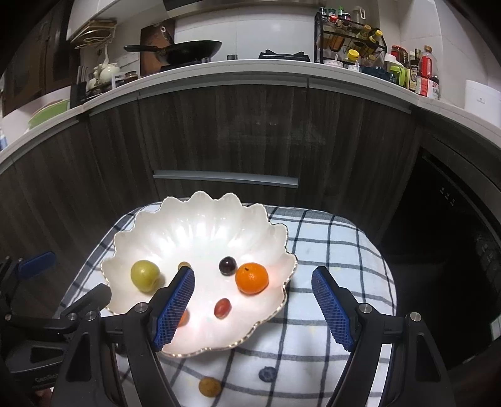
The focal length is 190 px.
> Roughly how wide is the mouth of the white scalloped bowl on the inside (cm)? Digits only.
26.9
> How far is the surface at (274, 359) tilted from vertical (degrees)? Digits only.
90
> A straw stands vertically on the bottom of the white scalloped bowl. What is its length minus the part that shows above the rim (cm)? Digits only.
6.0
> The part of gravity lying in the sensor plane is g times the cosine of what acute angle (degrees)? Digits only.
35
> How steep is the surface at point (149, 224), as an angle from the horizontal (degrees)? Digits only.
55
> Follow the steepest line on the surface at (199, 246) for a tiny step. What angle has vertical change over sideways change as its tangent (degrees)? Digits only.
4
